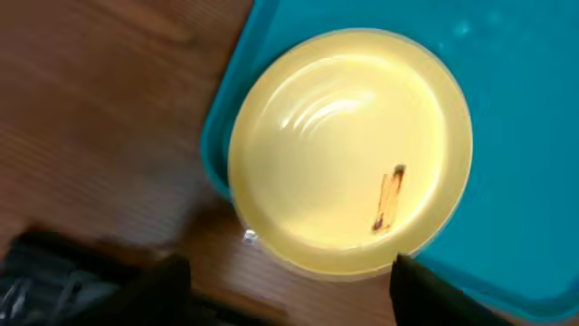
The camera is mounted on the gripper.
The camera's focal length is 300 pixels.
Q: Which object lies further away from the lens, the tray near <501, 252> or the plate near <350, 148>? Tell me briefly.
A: Farther: the tray
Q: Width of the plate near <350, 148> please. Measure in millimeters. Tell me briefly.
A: 191 millimetres, roughly.
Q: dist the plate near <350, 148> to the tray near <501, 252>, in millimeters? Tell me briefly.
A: 193 millimetres or so.
